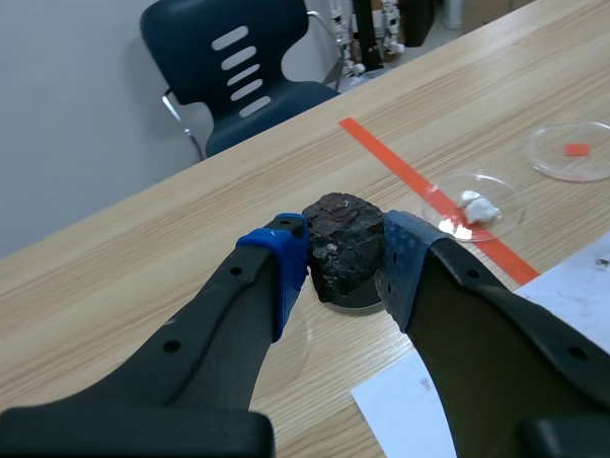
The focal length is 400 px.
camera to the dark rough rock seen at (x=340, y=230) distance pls 14.2 cm.
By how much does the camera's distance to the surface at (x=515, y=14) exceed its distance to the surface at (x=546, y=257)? 29.3 cm.
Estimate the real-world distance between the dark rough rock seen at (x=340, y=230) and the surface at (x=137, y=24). 103.6 cm.
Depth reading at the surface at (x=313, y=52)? 184.2 cm.
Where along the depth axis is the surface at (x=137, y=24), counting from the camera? 95.4 cm.
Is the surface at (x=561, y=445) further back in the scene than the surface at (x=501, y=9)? No.
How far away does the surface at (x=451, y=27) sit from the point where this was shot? 210.1 cm.
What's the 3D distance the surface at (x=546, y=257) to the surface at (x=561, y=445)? 32.8 cm.
